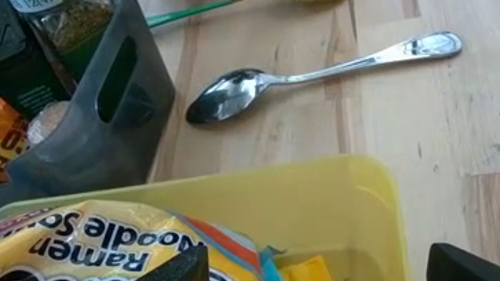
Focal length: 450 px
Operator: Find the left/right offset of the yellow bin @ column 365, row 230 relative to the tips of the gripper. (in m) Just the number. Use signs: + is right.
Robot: 0.029
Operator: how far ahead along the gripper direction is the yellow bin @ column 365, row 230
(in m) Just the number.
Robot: 0.090
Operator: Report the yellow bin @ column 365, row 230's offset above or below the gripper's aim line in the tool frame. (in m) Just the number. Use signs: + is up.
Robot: -0.035
